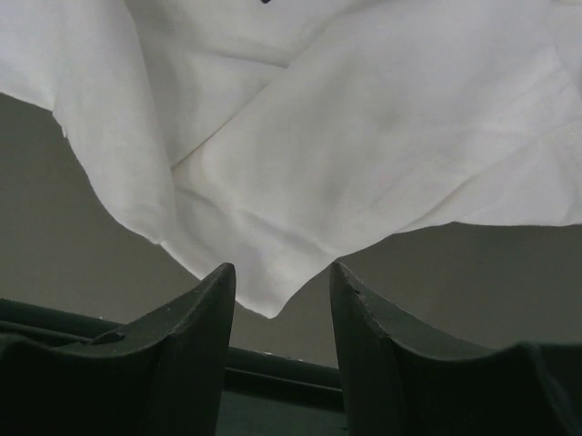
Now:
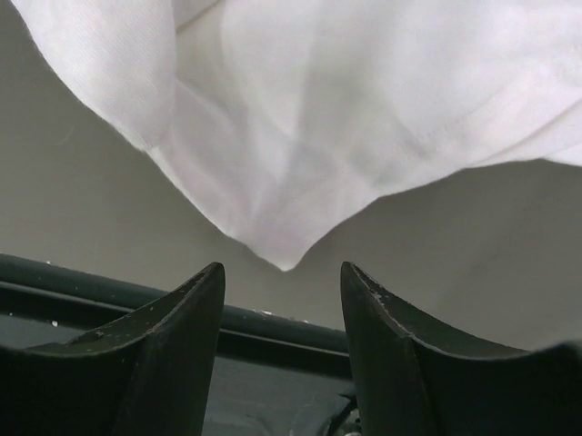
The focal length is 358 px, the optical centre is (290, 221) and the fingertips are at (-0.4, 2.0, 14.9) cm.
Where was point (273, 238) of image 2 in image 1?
[258, 295]
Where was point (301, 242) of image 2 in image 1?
[281, 296]
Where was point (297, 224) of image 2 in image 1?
[276, 283]
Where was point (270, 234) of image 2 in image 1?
[256, 291]
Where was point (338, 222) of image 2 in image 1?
[308, 279]
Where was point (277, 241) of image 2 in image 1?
[262, 296]
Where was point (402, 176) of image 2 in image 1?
[348, 243]
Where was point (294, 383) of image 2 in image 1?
[295, 416]
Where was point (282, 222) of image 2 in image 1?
[264, 282]
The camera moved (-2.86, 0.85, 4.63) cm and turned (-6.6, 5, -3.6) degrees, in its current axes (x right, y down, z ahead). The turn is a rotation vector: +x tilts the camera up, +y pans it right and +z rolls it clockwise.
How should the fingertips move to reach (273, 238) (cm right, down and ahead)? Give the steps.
Match in image 1: (258, 295)
Lens distortion: small
Corrected for the turn = (258, 295) rotated by (6.6, -5, 3.6) degrees = (224, 250)
Shift in x = 224 - 273 = -49 px
Pixels from centre = 224 - 290 = -66 px
Depth = (focal length · move right - pixels from centre · move ahead) / shift = (358 · (-2.86) - (-66) · 4.63) / (-49) = (-1023.88 - (-305.58)) / (-49) = -718.3 / (-49) = 14.7 cm
Right of the camera = (x - centre x) · depth / focal length = (273 - 290) · 14.7 / 358 = -0.7 cm
Down from the camera = (y - centre y) · depth / focal length = (238 - 221) · 14.7 / 358 = 0.7 cm
Offset = (right, down, depth) - fingertips = (-0.7, 0.7, 14.7) - (-0.4, 2.0, 14.9) = (-0.3, -1.3, -0.2) cm
Between the fingers? maybe
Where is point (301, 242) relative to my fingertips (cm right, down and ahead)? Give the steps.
Match in image 1: (281, 296)
Lens distortion: small
Corrected for the turn = (281, 296) rotated by (6.6, -5, 3.6) degrees = (247, 252)
Shift in x = 247 - 301 = -54 px
Pixels from centre = 247 - 290 = -43 px
Depth = (focal length · move right - pixels from centre · move ahead) / shift = (358 · (-2.86) - (-43) · 4.63) / (-54) = (-1023.88 - (-199.09)) / (-54) = -824.79 / (-54) = 15.3 cm
Right of the camera = (x - centre x) · depth / focal length = (301 - 290) · 15.3 / 358 = 0.5 cm
Down from the camera = (y - centre y) · depth / focal length = (242 - 221) · 15.3 / 358 = 0.9 cm
Offset = (right, down, depth) - fingertips = (0.5, 0.9, 15.3) - (-0.4, 2.0, 14.9) = (0.9, -1.1, 0.4) cm
Between the fingers? maybe
